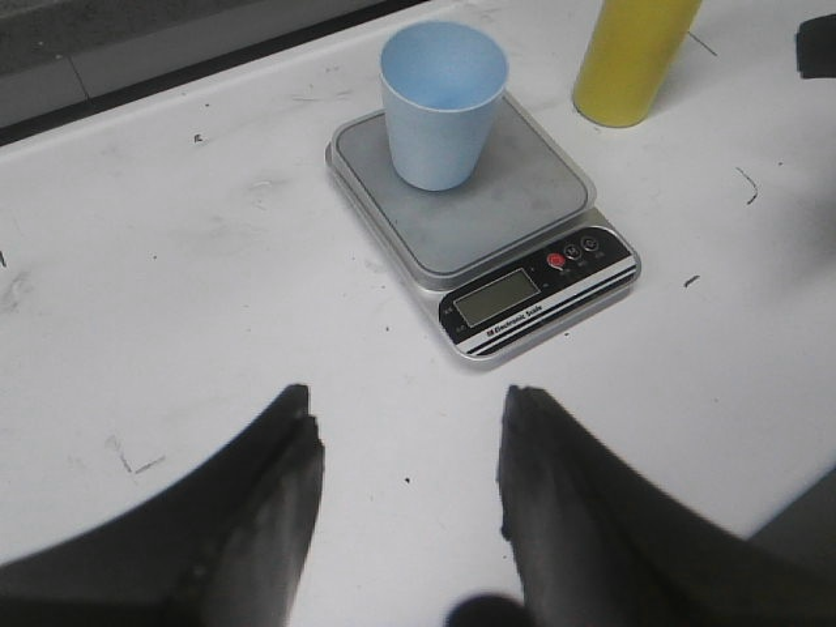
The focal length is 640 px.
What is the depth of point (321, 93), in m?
0.522
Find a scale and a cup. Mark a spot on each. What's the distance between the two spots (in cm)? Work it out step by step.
Scale: at (506, 255), depth: about 41.1 cm
Cup: at (442, 68), depth: about 40.6 cm
Difference across the image: about 12.5 cm
Depth difference = 41.1 - 40.6 = 0.5 cm
Distance = sqrt(difference across the image^2 + depth difference^2) = sqrt(12.5^2 + 0.5^2) = 12.5 cm
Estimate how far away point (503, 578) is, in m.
0.338
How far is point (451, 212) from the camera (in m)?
0.417
